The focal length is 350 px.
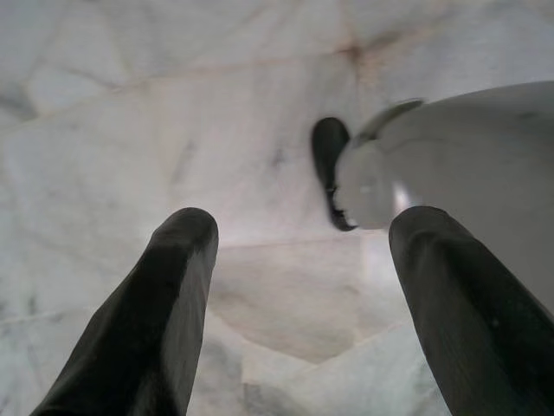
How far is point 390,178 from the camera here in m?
0.193

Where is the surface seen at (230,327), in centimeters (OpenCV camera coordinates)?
(-9.3, 22.3, 66.7)

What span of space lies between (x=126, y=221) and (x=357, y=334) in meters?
0.473

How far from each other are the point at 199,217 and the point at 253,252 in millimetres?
541

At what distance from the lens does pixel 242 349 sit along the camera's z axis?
2.218ft

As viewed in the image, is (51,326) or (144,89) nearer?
(144,89)

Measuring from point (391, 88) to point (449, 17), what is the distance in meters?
0.130

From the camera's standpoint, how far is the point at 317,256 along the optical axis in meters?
0.622

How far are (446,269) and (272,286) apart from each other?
58.6cm

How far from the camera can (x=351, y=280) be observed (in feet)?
2.059

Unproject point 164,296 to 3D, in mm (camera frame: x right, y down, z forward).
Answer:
(-21, 15, 62)

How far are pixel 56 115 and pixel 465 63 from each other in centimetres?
67.3

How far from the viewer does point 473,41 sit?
52.5cm

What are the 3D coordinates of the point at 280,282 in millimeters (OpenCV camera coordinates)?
(4, 132, 638)

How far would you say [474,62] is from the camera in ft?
1.744

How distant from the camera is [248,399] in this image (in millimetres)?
699

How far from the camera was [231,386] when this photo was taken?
695mm

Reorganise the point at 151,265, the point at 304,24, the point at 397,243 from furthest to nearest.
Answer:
the point at 304,24
the point at 397,243
the point at 151,265

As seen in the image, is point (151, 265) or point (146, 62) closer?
point (151, 265)

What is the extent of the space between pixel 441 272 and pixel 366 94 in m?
0.531

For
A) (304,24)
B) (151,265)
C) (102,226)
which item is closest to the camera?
(151,265)

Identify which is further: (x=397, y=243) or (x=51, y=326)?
(x=51, y=326)

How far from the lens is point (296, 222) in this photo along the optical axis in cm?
61.1
